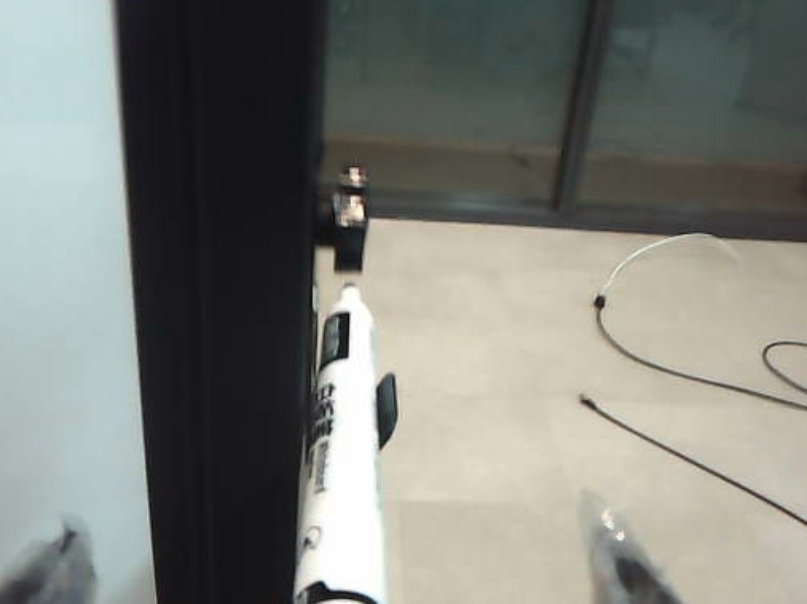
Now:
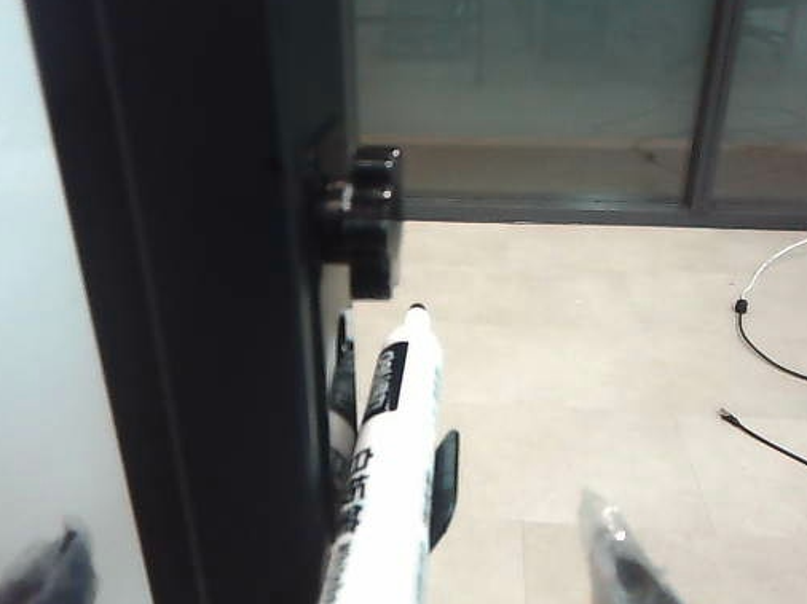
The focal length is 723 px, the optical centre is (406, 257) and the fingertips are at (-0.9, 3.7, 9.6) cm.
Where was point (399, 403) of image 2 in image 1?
[349, 353]
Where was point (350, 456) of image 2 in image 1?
[315, 390]
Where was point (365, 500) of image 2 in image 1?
[334, 416]
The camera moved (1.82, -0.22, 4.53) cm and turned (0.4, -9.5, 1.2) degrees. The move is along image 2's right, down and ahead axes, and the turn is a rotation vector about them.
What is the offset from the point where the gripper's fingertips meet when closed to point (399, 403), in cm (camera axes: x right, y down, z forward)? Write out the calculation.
In image 1: (349, 353)
Lens distortion: small
With the camera's turn undone = (349, 353) rotated by (-0.4, 9.5, -1.2) degrees = (471, 358)
Parallax in x = 471 − 399 = 72 px
Pixels from centre = 471 − 406 = 65 px
Depth = (focal length × move right − pixels from centre × move ahead) / parallax = (723 × 1.82 − 65 × 4.53) / 72 = (1315.86 − 294.45) / 72 = 1021.41 / 72 = 14.2 cm
Right of the camera = (x − centre x) × depth / focal length = (399 − 406) × 14.2 / 723 = -0.1 cm
Down from the camera = (y − centre y) × depth / focal length = (403 − 257) × 14.2 / 723 = 2.9 cm
From the fingertips = (right, down, depth) − fingertips = (-0.1, 2.9, 14.2) − (-0.9, 3.7, 9.6) = (0.8, -0.8, 4.6) cm
Would the fingertips close on that exact spot? no
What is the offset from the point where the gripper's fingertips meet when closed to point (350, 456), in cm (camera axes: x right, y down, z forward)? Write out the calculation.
In image 1: (315, 390)
Lens distortion: small
With the camera's turn undone = (315, 390) rotated by (-0.4, 9.5, -1.2) degrees = (438, 395)
Parallax in x = 438 − 350 = 88 px
Pixels from centre = 438 − 406 = 32 px
Depth = (focal length × move right − pixels from centre × move ahead) / parallax = (723 × 1.82 − 32 × 4.53) / 88 = (1315.86 − 144.96) / 88 = 1170.9 / 88 = 13.3 cm
Right of the camera = (x − centre x) × depth / focal length = (350 − 406) × 13.3 / 723 = -1.0 cm
Down from the camera = (y − centre y) × depth / focal length = (456 − 257) × 13.3 / 723 = 3.7 cm
From the fingertips = (right, down, depth) − fingertips = (-1.0, 3.7, 13.3) − (-0.9, 3.7, 9.6) = (-0.1, 0.0, 3.7) cm
Would the fingertips close on that exact spot? no
